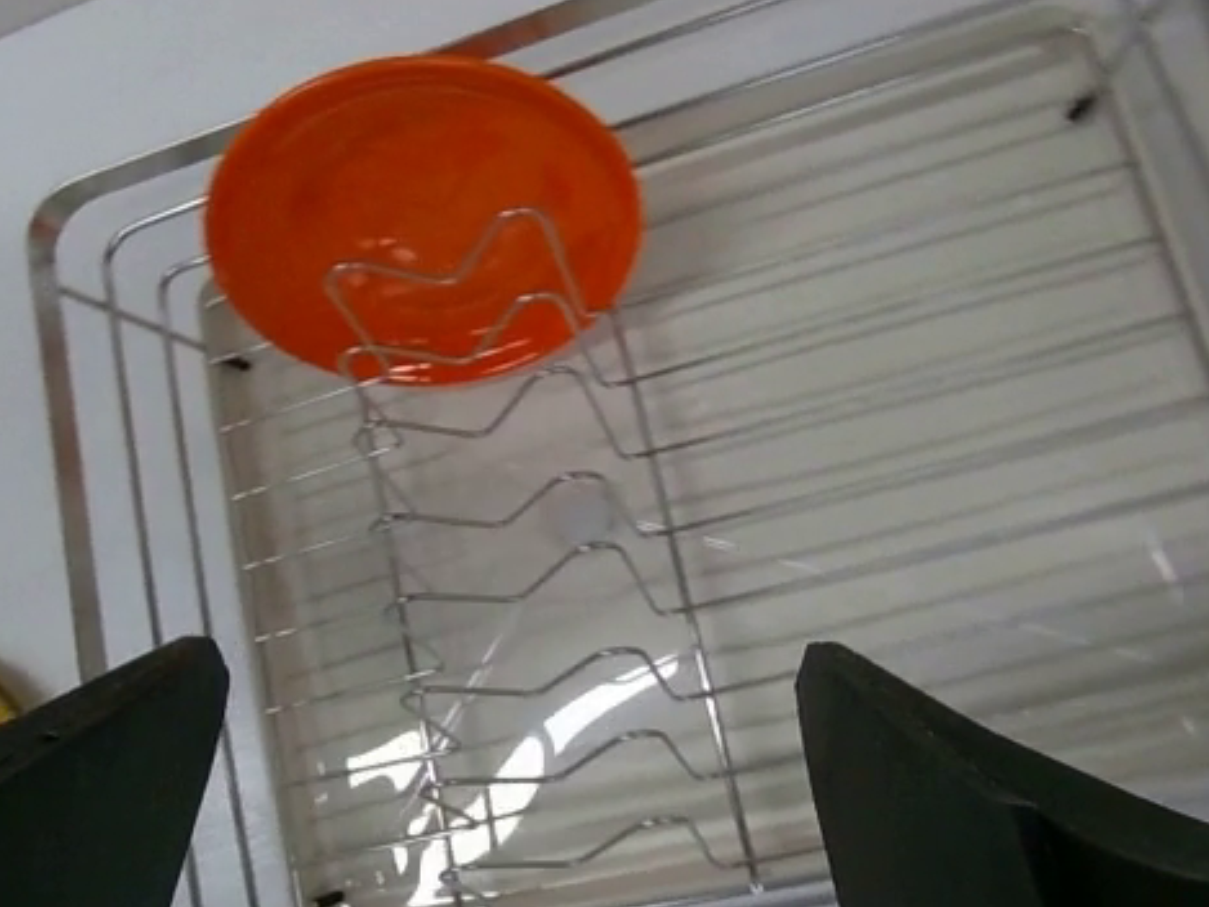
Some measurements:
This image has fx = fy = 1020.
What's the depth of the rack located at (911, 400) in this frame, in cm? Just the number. 38.8
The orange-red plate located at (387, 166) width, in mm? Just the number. 145
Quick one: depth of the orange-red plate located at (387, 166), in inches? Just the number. 12.9
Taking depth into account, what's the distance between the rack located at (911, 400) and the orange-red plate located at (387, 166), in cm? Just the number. 21.2
